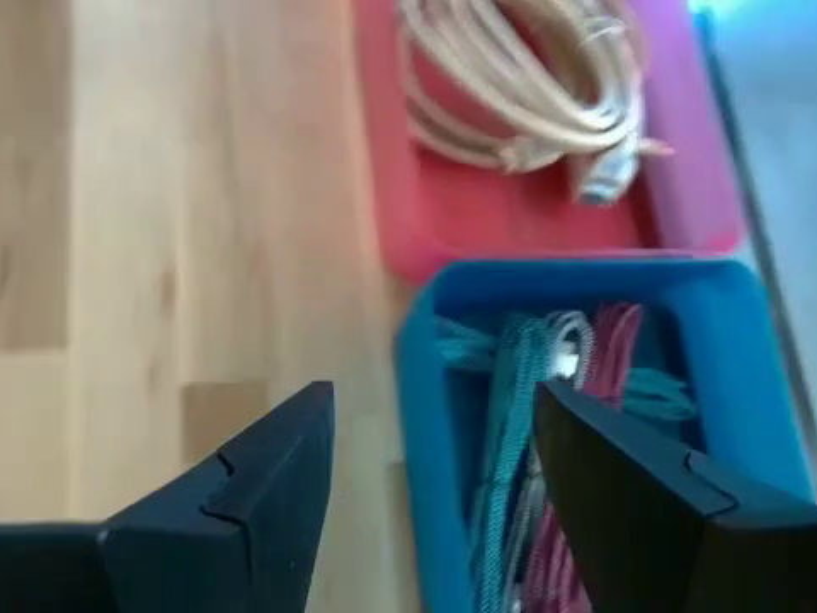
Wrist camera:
- gap between jaw tips and the blue bin @ (429, 368)? Use a full sentence.
- Distance from the claw tips to the blue bin @ (429, 368) is estimated at 11.6 cm.
- Is the pink bin @ (518, 222) left or right of the gripper, and by how much? Use a full sentence.
- I need to move sideways to line up with the pink bin @ (518, 222), and the move is 6.3 cm right.
